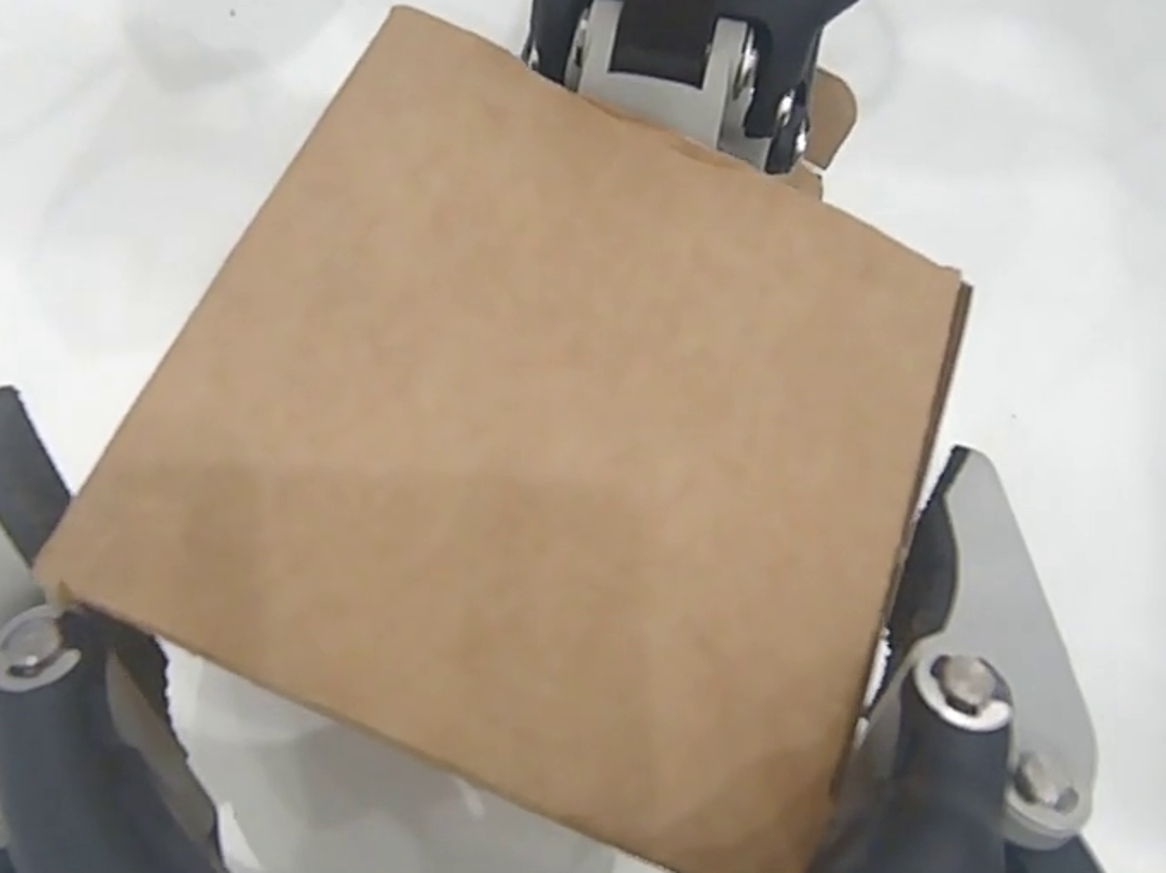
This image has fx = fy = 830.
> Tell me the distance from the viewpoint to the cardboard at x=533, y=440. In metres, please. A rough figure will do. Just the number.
0.09
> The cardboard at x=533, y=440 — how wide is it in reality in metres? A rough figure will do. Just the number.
0.09
